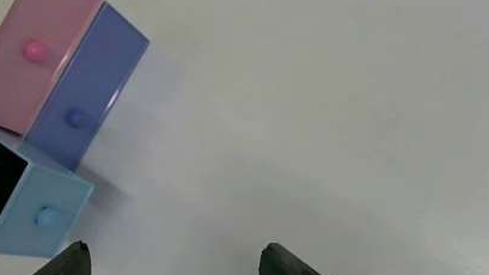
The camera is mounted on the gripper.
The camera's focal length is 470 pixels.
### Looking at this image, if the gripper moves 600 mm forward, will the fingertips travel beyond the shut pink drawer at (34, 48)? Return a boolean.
true

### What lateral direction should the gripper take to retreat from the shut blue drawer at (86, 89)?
right

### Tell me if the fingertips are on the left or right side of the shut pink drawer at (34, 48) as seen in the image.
right

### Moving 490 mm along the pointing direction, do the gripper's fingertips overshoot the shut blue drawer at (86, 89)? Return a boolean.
true

